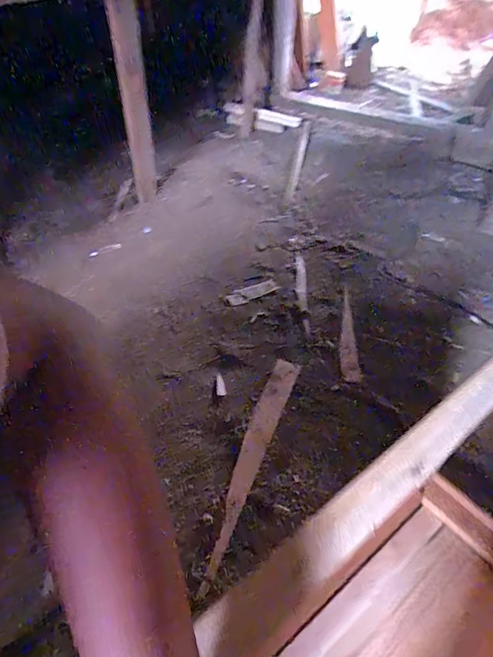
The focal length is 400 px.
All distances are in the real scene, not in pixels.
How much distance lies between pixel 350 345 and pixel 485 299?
0.399 m

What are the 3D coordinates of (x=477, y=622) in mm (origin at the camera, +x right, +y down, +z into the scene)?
(330, 419, 570)

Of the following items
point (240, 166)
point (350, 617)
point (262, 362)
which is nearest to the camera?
point (350, 617)

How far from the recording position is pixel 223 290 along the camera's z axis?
103.4 centimetres

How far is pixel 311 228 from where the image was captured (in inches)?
47.62

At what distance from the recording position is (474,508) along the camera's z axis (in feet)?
2.195

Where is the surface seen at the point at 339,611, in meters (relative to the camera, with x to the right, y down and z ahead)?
(0.135, 0.409, 0.578)

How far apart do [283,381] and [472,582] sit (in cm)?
45.9

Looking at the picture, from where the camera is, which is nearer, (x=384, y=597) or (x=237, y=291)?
(x=384, y=597)

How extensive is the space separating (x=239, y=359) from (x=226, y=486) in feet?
0.930

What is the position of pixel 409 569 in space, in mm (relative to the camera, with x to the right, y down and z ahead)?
(250, 370, 612)

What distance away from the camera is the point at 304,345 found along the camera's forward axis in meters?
0.934

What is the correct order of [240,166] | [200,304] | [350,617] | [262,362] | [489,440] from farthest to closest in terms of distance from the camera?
[240,166]
[200,304]
[262,362]
[489,440]
[350,617]

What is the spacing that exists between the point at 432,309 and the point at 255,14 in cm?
119.5

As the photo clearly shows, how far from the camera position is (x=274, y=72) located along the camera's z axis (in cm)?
155.6

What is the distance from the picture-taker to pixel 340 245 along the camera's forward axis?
3.819 feet

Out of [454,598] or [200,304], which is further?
[200,304]

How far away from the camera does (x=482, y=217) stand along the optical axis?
3.794 ft

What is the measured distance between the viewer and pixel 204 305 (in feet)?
3.258

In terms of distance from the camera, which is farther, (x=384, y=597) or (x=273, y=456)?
(x=273, y=456)

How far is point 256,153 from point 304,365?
928 millimetres

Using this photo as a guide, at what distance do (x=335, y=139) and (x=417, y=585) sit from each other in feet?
4.800

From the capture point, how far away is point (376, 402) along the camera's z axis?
84.0 cm
